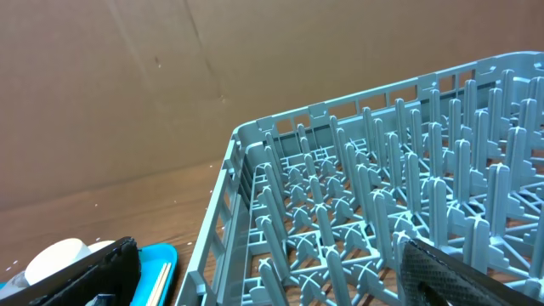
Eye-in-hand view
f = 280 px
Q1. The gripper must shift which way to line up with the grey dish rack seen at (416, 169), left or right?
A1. Right

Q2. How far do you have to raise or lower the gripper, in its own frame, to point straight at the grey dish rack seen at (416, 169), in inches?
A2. 3.2 inches down

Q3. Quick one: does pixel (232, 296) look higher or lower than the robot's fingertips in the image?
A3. Lower

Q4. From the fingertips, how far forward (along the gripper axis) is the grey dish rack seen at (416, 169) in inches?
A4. Roughly 8.4 inches

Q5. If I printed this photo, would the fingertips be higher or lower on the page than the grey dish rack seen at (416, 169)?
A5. Lower

